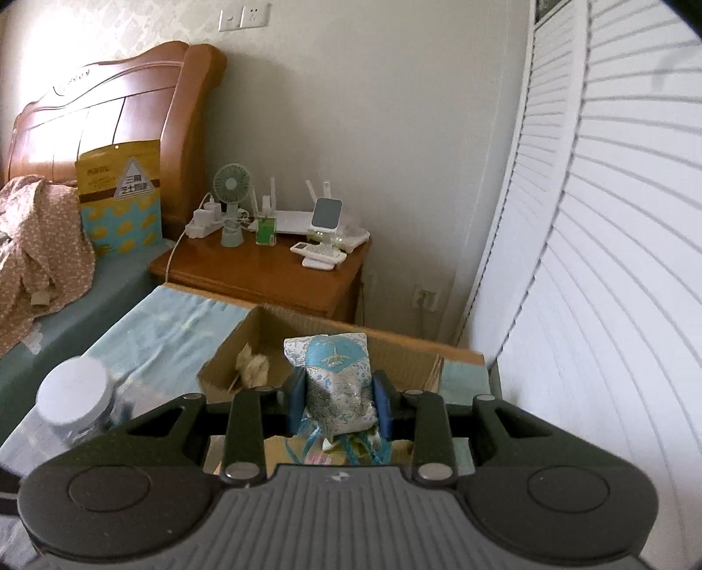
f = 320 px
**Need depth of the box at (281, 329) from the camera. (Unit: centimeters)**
From the viewpoint of this photo, the box at (281, 329) is 40.5 cm away.

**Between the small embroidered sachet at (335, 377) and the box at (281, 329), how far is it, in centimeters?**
distance from the box at (281, 329) to the small embroidered sachet at (335, 377) is roughly 28.9 cm

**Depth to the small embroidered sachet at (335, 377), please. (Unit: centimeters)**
Relative to the camera, the small embroidered sachet at (335, 377) sits at a depth of 12.4 cm.

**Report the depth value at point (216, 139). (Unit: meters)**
From the viewpoint of this photo, point (216, 139) is 0.920 m away.

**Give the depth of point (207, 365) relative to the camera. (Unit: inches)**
Point (207, 365) lies at roughly 12.1 in from the camera.

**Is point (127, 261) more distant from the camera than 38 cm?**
Yes.

